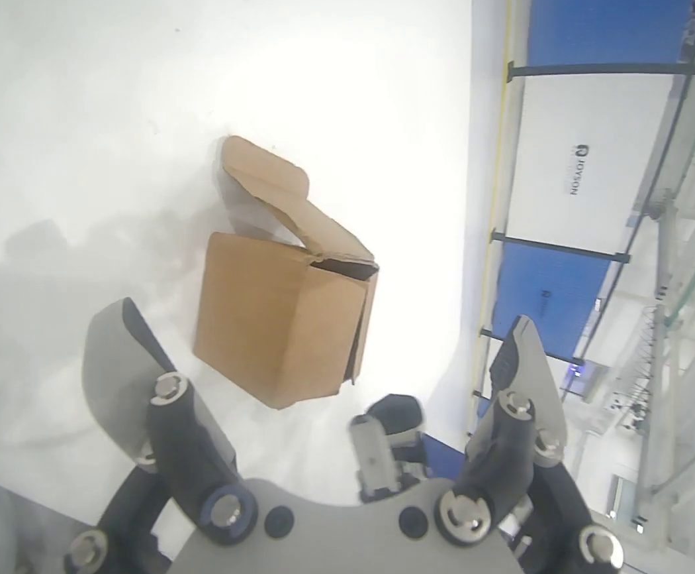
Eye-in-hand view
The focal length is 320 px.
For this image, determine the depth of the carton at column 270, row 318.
0.6 feet
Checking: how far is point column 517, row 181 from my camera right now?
9.5 feet
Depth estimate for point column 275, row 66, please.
0.7 feet
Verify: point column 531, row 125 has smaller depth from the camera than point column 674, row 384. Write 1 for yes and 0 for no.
1
